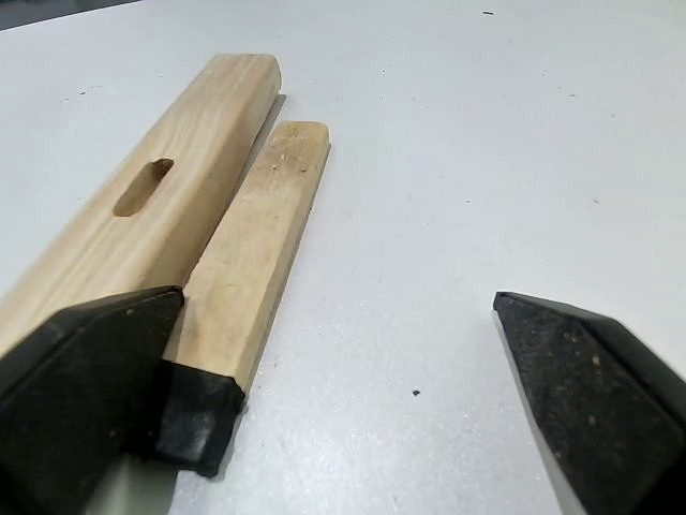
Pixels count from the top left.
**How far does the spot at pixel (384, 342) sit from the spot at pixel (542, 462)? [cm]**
4.8

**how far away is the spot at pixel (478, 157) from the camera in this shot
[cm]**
14.1

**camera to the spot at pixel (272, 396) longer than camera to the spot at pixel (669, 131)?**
no

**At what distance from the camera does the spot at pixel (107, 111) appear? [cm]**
18.4

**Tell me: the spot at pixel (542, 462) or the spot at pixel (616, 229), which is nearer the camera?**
spot at pixel (542, 462)

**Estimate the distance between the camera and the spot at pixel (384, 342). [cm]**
9.6

